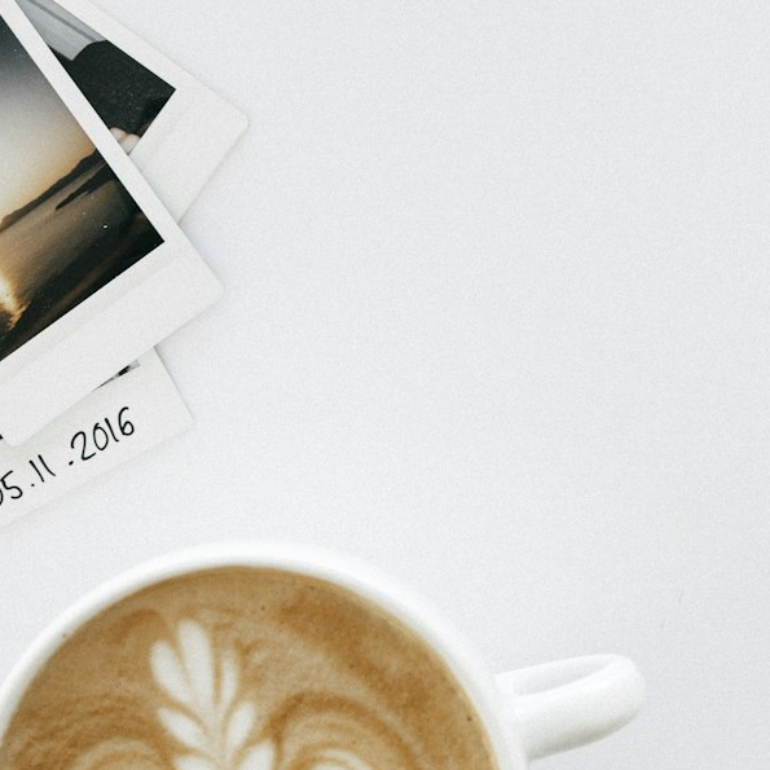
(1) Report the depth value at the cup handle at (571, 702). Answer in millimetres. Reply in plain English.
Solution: The cup handle at (571, 702) sits 351 millimetres from the camera.
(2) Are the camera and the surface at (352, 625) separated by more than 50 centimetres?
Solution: No.
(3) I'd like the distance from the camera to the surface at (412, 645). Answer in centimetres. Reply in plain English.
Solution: The distance from the camera to the surface at (412, 645) is 34.9 centimetres.
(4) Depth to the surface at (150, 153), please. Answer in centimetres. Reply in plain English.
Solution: The estimated depth of the surface at (150, 153) from the camera is 39.7 centimetres.
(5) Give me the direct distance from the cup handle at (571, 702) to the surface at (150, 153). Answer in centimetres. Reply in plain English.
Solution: The 3D distance between the cup handle at (571, 702) and the surface at (150, 153) comes to 14.1 centimetres.
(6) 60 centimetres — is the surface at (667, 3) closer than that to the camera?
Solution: Yes.
